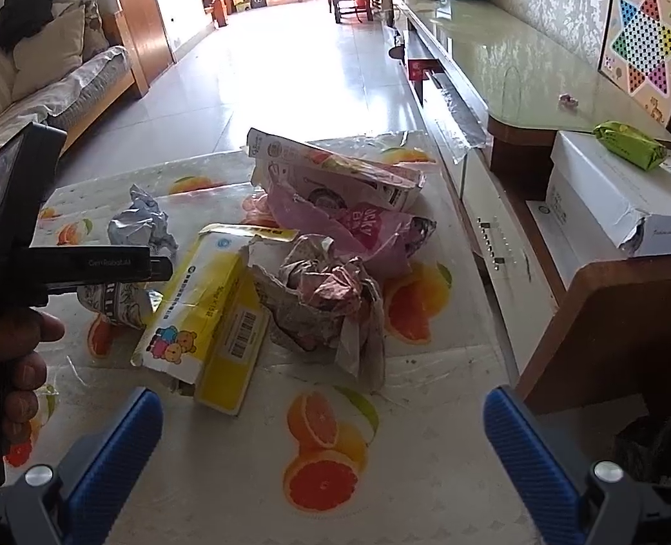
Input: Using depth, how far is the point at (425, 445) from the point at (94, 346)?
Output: Around 26.3 centimeters, point to point.
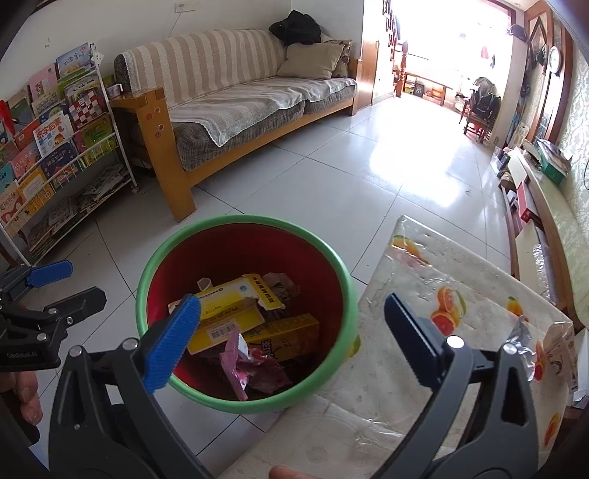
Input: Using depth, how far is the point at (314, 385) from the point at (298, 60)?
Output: Around 203.6 centimeters, point to point.
